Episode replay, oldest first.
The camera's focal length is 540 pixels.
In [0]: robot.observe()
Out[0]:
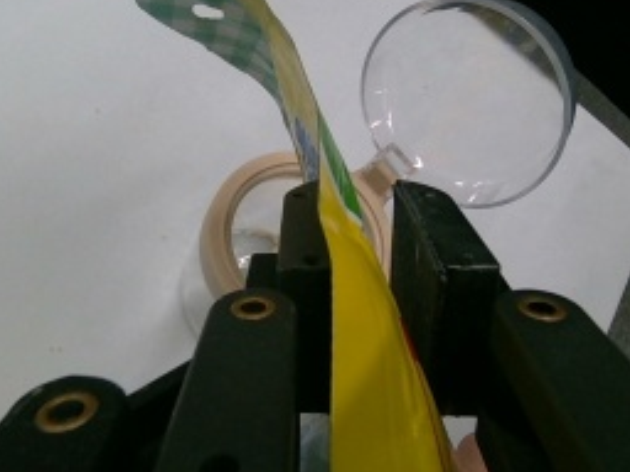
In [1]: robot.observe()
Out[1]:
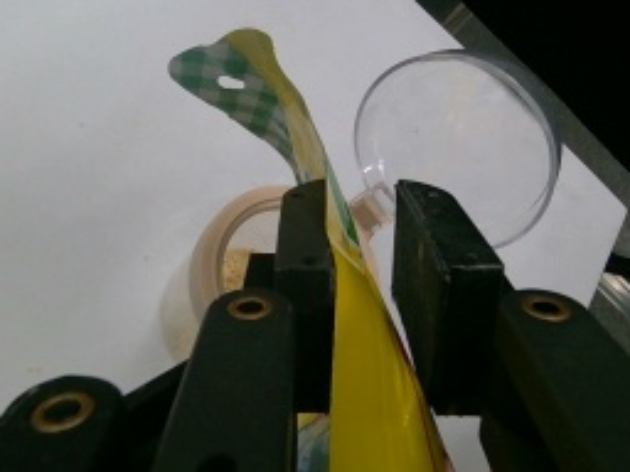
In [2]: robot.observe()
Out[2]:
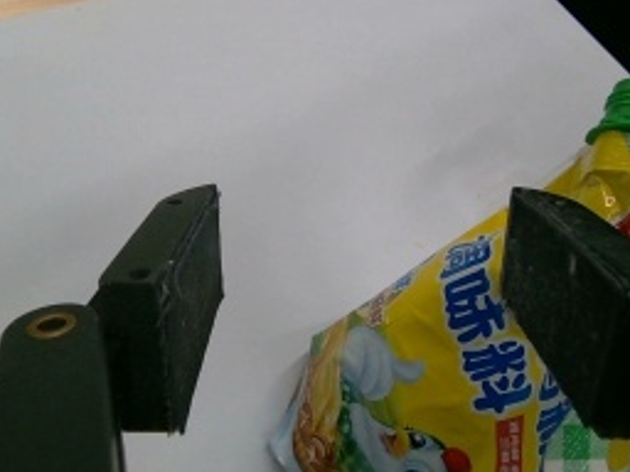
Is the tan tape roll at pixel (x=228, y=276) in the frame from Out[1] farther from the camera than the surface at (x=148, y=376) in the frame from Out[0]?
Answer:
No.
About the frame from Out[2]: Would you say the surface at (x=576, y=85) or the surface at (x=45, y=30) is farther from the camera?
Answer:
The surface at (x=576, y=85).
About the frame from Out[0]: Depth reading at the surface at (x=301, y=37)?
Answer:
371 millimetres.
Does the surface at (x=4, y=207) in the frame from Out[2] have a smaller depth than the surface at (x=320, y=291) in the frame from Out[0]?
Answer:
No.
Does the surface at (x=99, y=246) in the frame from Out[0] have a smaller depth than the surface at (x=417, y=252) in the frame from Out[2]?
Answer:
Yes.
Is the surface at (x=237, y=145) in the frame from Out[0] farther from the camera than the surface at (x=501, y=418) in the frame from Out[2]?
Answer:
Yes.
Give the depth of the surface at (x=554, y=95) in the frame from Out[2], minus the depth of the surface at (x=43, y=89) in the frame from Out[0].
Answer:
193 millimetres.
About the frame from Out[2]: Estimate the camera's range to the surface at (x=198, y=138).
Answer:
314 millimetres.
